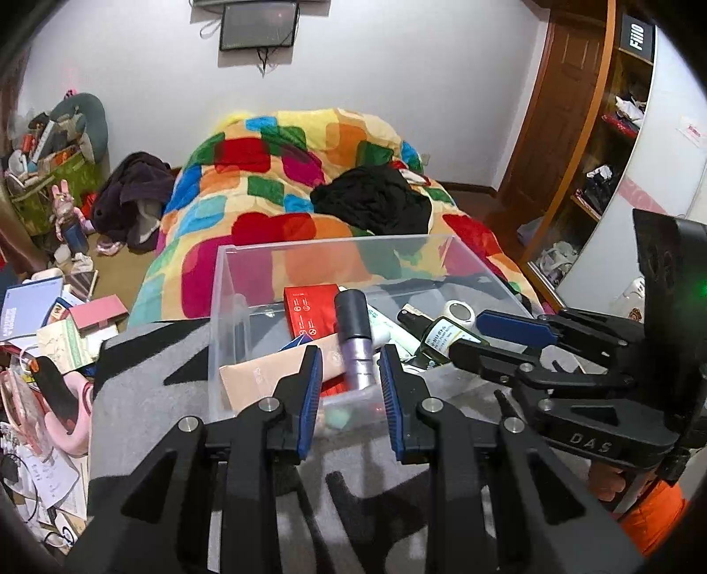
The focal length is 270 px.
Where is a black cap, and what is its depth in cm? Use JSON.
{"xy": [356, 331], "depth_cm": 19.2}
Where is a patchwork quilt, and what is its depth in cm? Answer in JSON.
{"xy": [287, 185], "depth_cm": 68.2}
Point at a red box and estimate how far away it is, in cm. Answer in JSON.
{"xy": [308, 309], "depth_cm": 24.4}
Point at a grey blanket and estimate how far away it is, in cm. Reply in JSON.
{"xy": [145, 383], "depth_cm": 17.7}
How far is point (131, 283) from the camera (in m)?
0.563
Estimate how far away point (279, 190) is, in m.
0.652
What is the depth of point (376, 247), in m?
0.277
